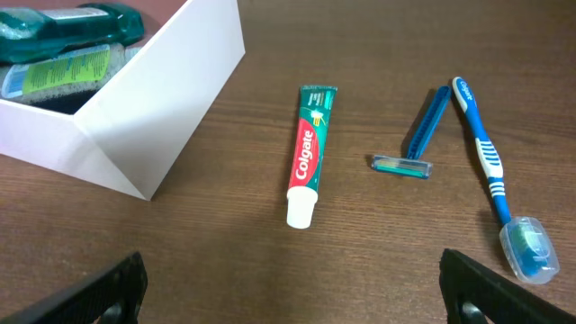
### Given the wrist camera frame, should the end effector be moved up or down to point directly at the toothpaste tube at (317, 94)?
up

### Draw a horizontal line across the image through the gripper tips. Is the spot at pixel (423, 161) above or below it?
above

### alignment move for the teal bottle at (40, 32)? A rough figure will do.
left: 8 inches and up: 3 inches

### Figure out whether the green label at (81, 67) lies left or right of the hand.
left

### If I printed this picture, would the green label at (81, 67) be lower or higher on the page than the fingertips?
higher

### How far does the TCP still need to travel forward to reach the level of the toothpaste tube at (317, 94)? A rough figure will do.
around 7 inches

